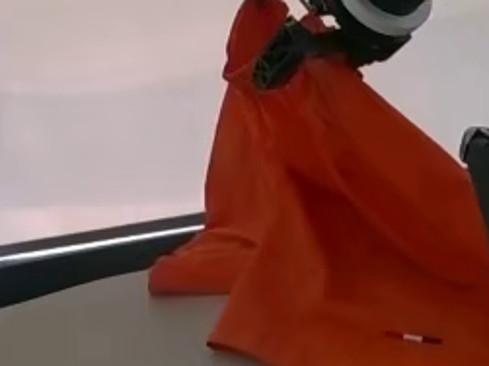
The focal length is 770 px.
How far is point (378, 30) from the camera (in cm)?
50.3
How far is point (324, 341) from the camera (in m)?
0.503
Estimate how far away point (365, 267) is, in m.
0.549
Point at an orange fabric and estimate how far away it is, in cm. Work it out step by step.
Position in the image: (341, 240)
Edge pixels: (252, 356), (443, 151)
Apparent span = √((443 - 252)² + (356 - 151)²) = 280 px
Real span ≈ 18.8 cm
Depth = focal length × real span / apparent span = 770 × 18.8 / 280 = 51.7 cm
